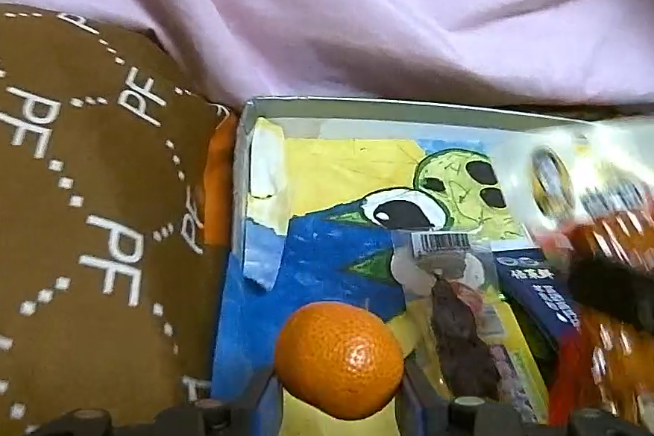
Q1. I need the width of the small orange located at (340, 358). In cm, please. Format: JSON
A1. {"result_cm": 3}

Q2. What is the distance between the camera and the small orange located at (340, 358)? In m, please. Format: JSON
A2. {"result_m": 0.13}

